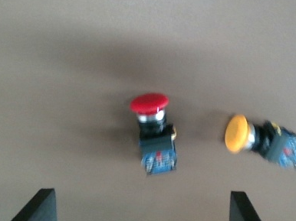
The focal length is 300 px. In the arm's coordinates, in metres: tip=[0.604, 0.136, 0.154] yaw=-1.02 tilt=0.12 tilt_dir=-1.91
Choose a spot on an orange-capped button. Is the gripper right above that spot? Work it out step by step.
Orange-capped button: pixel (263, 139)
Going straight down, the gripper lands at: (142, 122)
Gap right in the picture ≈ 0.124 m
Gap up in the picture ≈ -0.022 m
Picture right, in the arm's axes = (cos(yaw), sin(yaw)) = (cos(-1.02), sin(-1.02)) = (0.523, -0.852)
Picture up, in the arm's axes = (-sin(yaw), cos(yaw)) = (0.852, 0.523)
Move = gap right × picture right + gap up × picture up = 0.124 × (0.523, -0.852) + (-0.022) × (0.852, 0.523) = (0.046, -0.117) m
Goal = tip + move = (0.604, 0.136) + (0.046, -0.117) = (0.650, 0.019) m
Distance to move = √(0.046² + (-0.117)²) = 0.126 m
Lined up (within 0.02 m)? 0.126 ≥ 0.02, so no
